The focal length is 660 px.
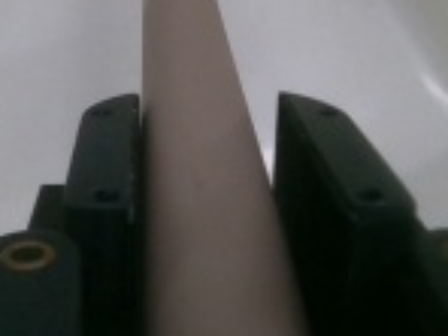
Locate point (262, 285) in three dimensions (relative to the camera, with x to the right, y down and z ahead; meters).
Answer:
(0.004, 0.013, 0.074)

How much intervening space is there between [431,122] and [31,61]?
4.74 inches

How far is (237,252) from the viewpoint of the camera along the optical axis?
0.250ft

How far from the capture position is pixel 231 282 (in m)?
0.073

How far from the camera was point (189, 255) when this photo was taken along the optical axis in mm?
76

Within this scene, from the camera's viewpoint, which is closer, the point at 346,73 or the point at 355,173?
the point at 355,173

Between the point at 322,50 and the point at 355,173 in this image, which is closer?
the point at 355,173

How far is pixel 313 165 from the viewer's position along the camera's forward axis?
0.255 feet

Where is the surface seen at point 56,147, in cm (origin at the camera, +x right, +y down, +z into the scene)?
(-4.6, -0.6, 17.6)

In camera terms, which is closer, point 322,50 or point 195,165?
point 195,165

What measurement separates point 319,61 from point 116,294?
5.75 inches

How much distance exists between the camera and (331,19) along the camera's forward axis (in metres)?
0.211

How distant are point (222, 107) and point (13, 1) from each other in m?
0.120

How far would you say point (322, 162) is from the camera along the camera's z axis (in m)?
0.077

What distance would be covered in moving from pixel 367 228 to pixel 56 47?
0.138 metres

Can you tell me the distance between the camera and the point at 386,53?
21.2 cm

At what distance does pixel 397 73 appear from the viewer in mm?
210

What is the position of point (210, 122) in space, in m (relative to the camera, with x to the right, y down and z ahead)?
(-0.002, -0.006, 0.090)

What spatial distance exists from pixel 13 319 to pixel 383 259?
0.038 meters

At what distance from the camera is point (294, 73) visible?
0.659 ft
